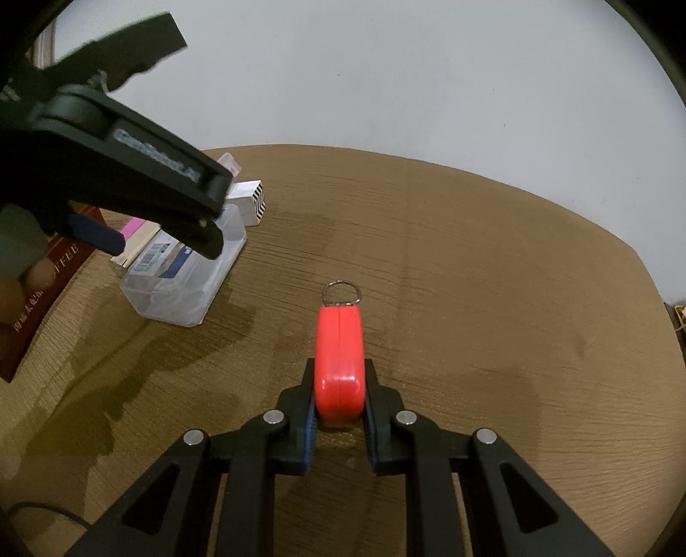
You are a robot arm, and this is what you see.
Q: distance from camera to the spot at pixel (x=233, y=447) in m?
A: 0.064 m
Q: How far from the camera would you say the spot at pixel (x=334, y=100) is in m?
A: 0.300 m
Q: What's the extra depth of the spot at pixel (x=489, y=251) beyond the spot at pixel (x=336, y=465) in m?
A: 0.099 m
Q: Depth to the spot at pixel (x=377, y=387), please. [m]
A: 0.094 m
Q: What distance separates the spot at pixel (x=270, y=295) from the camera in m?
A: 0.167 m
Q: Guess how far the spot at pixel (x=527, y=384) is from the lens. [m]
A: 0.122 m
Q: how far between the spot at pixel (x=527, y=384) and the spot at pixel (x=270, y=295)
[m]
A: 0.172 m
